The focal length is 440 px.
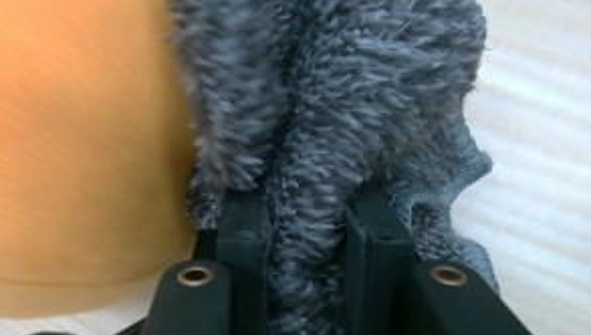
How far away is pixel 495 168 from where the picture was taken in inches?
6.26

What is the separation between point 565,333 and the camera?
0.457 feet

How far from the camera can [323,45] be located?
8.8 cm

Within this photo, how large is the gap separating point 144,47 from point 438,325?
0.227 feet

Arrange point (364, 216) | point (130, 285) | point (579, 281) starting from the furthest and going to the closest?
point (579, 281) → point (130, 285) → point (364, 216)

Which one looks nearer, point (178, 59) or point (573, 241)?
point (178, 59)

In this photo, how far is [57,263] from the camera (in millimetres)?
84

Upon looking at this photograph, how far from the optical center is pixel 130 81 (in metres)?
0.098

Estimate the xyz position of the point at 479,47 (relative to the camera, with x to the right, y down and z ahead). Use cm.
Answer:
(3.6, -2.4, 9.1)

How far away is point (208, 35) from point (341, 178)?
37 mm

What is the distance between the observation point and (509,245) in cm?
14.9

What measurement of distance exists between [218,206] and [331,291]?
0.096 feet

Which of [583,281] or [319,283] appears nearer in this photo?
[319,283]

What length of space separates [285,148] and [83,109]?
0.047m

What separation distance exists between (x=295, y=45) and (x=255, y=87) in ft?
0.043

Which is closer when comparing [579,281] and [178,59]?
[178,59]

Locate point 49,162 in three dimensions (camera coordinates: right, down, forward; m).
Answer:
(-0.056, -0.001, 0.095)

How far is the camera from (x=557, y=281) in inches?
5.72

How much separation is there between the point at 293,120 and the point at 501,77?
117 mm

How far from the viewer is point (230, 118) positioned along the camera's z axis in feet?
0.279

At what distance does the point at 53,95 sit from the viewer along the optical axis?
0.092m

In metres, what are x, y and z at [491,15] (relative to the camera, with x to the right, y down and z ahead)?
(0.078, -0.061, 0.184)

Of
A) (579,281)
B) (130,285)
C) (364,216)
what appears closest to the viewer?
(364,216)
